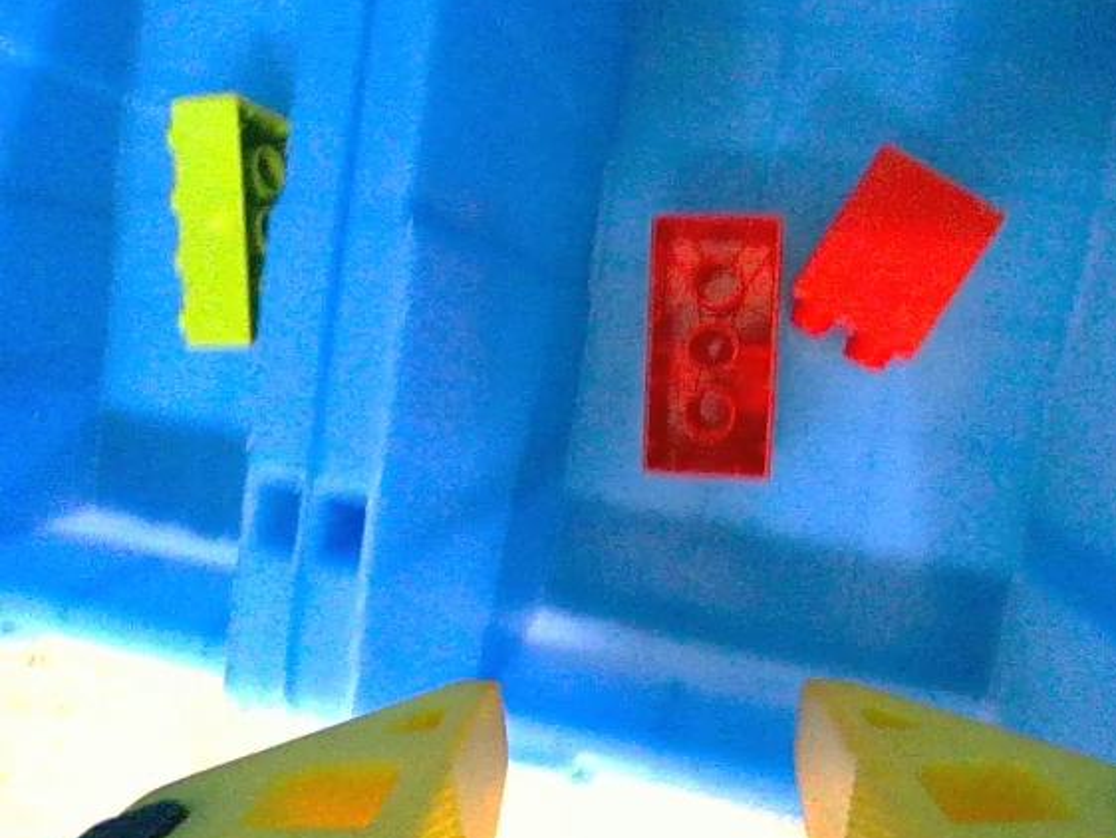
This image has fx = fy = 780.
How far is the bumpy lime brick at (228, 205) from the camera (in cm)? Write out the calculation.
True size ≈ 6.4 cm
Edges: (228, 94), (228, 348)
Size in the image = 348 − 94 = 254 px
Depth = focal length × true size / size in the image = 780 × 6.4 / 254 = 19.7 cm
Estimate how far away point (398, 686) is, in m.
0.14
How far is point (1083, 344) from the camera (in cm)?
19.1
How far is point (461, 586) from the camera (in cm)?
15.7
